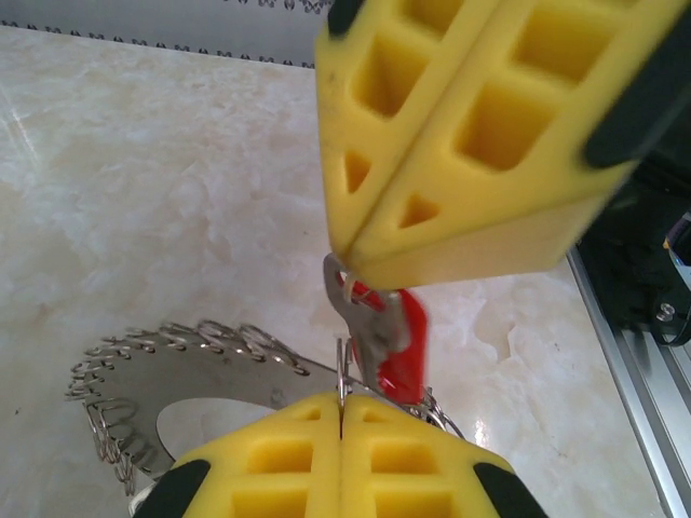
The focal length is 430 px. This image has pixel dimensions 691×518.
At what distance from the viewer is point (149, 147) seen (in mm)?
378

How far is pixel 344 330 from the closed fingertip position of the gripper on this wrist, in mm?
177

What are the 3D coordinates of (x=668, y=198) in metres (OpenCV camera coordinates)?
(0.234, -0.046, 0.297)

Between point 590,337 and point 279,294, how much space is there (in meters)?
0.21

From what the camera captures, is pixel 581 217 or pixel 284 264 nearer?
pixel 581 217

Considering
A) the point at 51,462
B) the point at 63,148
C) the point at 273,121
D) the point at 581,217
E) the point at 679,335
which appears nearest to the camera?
the point at 581,217

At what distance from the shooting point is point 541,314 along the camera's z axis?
0.30 metres

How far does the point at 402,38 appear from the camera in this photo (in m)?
0.06

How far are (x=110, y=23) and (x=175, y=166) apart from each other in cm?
36.3

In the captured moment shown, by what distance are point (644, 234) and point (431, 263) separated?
33.7 centimetres

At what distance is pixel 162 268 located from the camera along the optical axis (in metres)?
0.29

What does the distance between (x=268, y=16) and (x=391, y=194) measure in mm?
586

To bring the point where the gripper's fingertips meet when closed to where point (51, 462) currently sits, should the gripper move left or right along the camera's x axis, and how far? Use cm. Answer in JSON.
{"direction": "left", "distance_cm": 14.0}

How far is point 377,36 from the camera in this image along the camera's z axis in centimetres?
6.4

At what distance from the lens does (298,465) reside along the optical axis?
74mm

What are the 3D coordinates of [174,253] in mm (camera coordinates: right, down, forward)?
(-116, -7, 299)

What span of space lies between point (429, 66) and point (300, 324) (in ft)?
0.74

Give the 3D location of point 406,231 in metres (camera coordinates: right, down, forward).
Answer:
(0.010, -0.005, 0.062)

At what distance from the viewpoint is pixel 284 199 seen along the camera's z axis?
1.147ft

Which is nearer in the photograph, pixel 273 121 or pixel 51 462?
pixel 51 462

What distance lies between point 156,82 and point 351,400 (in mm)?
475

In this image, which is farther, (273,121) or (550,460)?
(273,121)

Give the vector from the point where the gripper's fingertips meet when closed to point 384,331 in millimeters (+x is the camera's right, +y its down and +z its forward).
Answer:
(10, -19, 2)

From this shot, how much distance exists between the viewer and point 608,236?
0.34 m

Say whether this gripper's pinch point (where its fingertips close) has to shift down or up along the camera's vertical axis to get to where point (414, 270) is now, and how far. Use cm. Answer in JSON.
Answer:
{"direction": "up", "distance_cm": 3.3}

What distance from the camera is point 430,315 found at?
0.29m

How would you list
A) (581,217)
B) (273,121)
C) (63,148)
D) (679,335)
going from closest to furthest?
(581,217) < (679,335) < (63,148) < (273,121)
